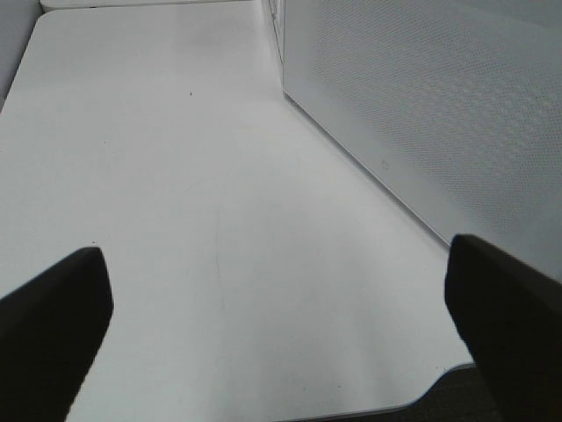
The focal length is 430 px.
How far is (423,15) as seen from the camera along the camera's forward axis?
32.0 cm

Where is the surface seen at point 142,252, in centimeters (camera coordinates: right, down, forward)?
(-12.8, 5.7, 40.6)

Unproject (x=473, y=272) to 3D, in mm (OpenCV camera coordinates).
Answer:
(48, 20, 108)

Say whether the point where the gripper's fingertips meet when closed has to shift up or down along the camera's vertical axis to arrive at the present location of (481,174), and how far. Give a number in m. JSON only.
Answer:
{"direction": "up", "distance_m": 0.045}

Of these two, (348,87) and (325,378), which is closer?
(325,378)

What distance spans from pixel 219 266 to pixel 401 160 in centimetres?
19.6

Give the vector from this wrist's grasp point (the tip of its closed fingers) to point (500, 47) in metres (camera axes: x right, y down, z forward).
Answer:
(0.141, -0.124, 0.158)

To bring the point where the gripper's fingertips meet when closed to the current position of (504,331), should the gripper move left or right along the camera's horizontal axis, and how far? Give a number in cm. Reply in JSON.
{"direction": "right", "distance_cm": 5.0}

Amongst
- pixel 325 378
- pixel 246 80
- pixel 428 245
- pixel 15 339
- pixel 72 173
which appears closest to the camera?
pixel 15 339

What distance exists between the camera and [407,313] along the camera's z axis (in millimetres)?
368

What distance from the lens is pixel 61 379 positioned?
9.7 cm

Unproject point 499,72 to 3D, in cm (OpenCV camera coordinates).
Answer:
(14.4, -7.8, 28.6)

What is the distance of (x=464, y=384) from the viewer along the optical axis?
0.343 meters

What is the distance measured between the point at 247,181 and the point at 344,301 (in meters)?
0.164

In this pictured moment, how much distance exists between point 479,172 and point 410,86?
3.51 inches

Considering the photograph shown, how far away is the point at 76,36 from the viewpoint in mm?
641

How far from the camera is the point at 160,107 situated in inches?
21.22

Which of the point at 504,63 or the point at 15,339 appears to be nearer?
the point at 15,339

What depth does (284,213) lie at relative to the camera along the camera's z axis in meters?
0.436

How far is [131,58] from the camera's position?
60.6 cm

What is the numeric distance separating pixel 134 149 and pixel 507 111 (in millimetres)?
374

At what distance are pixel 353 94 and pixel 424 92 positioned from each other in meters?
0.093

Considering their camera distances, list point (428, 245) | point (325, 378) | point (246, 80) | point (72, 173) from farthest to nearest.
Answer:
1. point (246, 80)
2. point (72, 173)
3. point (428, 245)
4. point (325, 378)

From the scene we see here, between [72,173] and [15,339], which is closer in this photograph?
[15,339]

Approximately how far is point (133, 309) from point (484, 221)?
0.976 feet

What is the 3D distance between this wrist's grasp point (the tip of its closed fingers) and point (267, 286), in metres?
0.269

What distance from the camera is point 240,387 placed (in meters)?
0.331
